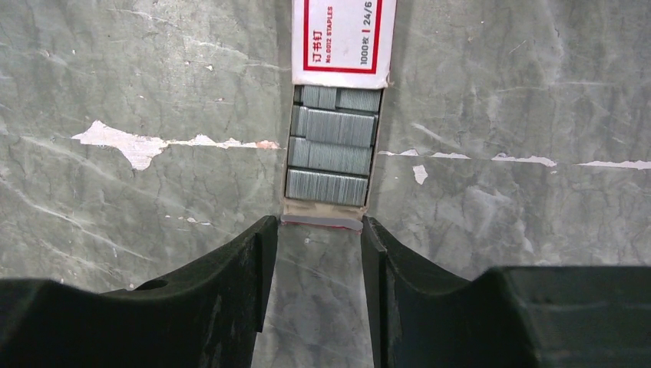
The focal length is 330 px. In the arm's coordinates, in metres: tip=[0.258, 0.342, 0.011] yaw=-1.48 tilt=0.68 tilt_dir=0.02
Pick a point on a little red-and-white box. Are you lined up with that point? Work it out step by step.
Little red-and-white box: at (342, 28)
Spot straight below the gripper: (318, 221)
Error right in the image ≈ 0.009 m
Error up in the image ≈ 0.077 m
Image right, in the arm's axes = (cos(yaw), sin(yaw)) = (cos(-1.48), sin(-1.48)) = (0.091, -0.996)
Image up, in the arm's axes = (-sin(yaw), cos(yaw)) = (0.996, 0.091)
Move = error right × image right + error up × image up = 0.009 × (0.091, -0.996) + 0.077 × (0.996, 0.091) = (0.078, -0.002) m
Goal = tip + move = (0.258, 0.342) + (0.078, -0.002) = (0.336, 0.340) m
Distance to move = √(0.078² + (-0.002)²) = 0.078 m
Lined up (within 0.02 m)? 0.078 ≥ 0.02, so no
